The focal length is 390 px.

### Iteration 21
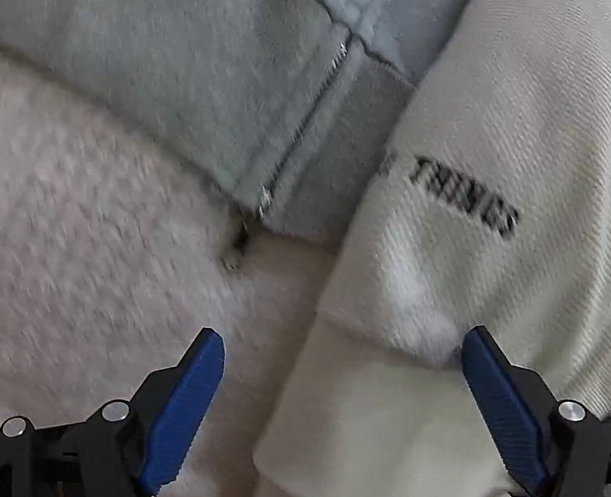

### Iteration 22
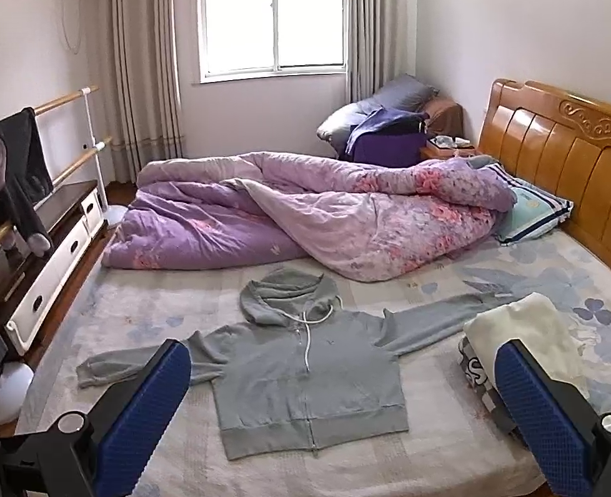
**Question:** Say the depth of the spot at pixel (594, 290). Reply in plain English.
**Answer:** 1058 mm or so.

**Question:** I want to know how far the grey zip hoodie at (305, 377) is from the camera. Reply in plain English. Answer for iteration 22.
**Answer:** I'd estimate 877 mm.

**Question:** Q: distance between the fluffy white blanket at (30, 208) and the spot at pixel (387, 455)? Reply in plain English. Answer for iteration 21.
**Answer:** It's about 147 mm.

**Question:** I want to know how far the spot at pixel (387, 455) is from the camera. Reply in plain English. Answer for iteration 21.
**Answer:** Somewhere near 115 mm.

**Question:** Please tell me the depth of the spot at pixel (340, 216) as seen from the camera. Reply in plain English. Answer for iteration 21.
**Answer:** The spot at pixel (340, 216) sits about 142 mm away.

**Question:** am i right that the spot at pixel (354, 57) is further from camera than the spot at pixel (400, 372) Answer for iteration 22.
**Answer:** Yes

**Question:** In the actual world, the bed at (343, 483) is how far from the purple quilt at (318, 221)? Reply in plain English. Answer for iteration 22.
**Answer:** Roughly 877 mm in a straight line.

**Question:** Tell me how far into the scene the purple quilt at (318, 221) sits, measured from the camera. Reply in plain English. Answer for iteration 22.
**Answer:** About 1321 mm from the camera.

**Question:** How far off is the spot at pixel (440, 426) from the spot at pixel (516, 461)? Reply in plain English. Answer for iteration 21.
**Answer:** About 54 mm apart.

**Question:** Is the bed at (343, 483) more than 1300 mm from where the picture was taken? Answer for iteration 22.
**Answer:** No

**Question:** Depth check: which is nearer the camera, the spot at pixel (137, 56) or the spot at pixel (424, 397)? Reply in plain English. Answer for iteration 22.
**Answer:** It looks like the spot at pixel (424, 397) is nearer.

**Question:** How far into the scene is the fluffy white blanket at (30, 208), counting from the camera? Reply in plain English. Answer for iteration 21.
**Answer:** That's 106 mm.

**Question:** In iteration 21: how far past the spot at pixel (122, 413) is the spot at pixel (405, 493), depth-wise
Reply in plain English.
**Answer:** by 46 mm

